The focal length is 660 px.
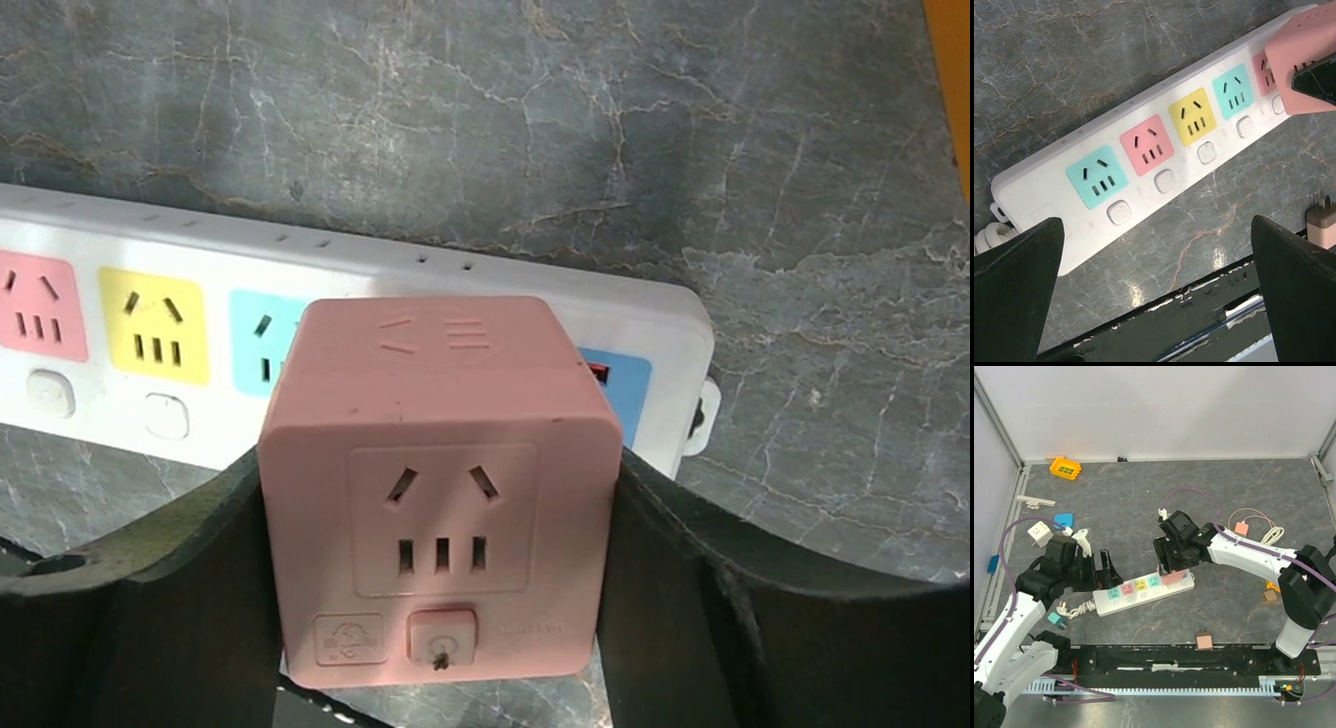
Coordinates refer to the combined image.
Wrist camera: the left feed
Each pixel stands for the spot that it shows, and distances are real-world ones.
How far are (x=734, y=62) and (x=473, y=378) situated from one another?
0.371 feet

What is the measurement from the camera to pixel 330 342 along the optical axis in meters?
0.126

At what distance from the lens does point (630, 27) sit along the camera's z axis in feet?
0.544

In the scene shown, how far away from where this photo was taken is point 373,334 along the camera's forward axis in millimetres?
129

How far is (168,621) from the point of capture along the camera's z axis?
72 millimetres

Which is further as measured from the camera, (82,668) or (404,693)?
(404,693)

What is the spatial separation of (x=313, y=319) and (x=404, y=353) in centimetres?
2.6

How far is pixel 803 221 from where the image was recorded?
0.585 feet

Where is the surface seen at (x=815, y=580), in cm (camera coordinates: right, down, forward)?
(3.3, 2.2, 6.7)

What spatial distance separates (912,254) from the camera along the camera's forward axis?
178 millimetres

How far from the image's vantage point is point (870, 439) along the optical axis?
0.202m

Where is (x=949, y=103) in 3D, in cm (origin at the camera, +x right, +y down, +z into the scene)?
(10.9, -6.2, 16.0)

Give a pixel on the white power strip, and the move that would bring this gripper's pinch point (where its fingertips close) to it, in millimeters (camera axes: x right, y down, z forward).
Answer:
(263, 261), offset (-51, -45, 27)

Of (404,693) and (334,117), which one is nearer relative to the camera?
(334,117)

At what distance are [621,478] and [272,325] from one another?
11.4 cm

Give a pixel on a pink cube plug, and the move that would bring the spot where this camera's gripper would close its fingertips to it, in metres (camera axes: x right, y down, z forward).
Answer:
[440,395], offset (0.002, -0.012, -0.042)

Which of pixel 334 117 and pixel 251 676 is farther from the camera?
pixel 334 117

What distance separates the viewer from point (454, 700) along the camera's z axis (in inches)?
11.08
